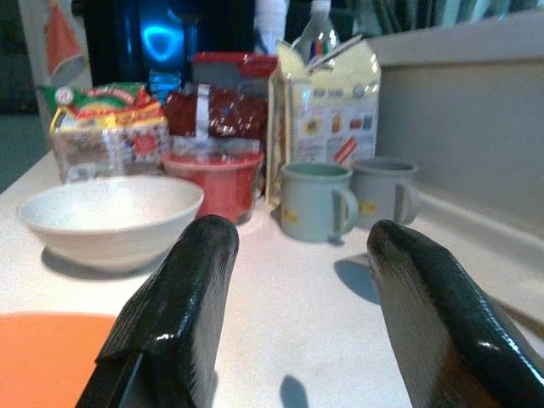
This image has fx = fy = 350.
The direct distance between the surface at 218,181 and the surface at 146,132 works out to 0.142 m.
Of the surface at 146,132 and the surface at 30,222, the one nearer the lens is the surface at 30,222.
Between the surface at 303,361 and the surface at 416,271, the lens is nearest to the surface at 416,271.
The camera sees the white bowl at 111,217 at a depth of 0.378 m.
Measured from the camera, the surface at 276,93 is 0.465 m away.
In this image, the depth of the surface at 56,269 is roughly 0.325 m.
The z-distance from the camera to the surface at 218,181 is 0.405 m.
